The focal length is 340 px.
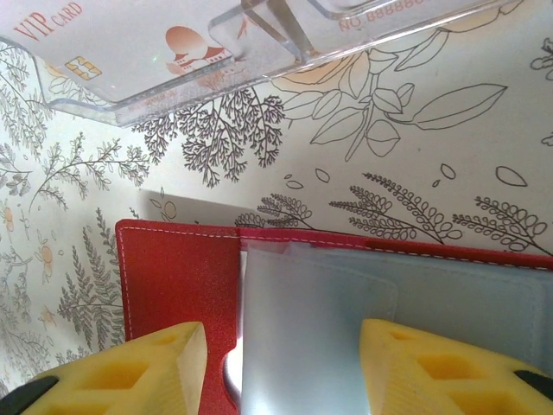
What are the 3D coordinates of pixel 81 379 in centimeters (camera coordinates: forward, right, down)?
(6.3, -3.7, 3.3)

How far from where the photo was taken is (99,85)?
0.13 metres

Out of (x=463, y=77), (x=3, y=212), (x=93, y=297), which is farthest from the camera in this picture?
(x=3, y=212)

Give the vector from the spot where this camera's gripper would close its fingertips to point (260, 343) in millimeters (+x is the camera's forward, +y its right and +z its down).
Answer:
(19, -7, 10)

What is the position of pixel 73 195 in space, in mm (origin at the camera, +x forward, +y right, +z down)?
(185, -114, -6)

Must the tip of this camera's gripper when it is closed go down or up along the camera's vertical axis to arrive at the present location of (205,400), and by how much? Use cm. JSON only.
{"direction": "down", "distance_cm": 4.0}

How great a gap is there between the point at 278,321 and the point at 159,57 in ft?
0.30

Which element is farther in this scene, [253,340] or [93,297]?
[93,297]

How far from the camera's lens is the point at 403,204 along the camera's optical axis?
91 mm

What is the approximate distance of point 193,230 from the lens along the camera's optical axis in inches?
4.93

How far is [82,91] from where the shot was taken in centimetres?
16.9

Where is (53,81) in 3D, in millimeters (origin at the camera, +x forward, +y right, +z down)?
(183, -124, -69)

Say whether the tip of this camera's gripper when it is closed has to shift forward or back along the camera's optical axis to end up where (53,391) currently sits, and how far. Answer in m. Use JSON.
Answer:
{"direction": "back", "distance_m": 0.034}

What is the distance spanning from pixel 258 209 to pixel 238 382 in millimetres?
63

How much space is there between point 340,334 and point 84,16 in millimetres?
119

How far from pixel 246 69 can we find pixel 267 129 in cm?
2.0

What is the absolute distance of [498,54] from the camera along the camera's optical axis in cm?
7.6

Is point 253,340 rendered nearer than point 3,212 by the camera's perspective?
Yes

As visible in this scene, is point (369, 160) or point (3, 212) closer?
point (369, 160)

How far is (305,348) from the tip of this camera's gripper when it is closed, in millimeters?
15

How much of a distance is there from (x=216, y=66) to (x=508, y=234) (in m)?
0.09

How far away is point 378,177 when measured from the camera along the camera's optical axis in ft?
0.31

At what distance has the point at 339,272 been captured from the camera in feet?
0.32

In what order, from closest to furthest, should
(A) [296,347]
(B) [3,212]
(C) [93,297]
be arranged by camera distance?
(A) [296,347] → (C) [93,297] → (B) [3,212]

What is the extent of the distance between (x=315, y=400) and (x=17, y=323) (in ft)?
0.84

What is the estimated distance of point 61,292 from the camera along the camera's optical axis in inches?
8.12

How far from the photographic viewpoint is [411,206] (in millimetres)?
90
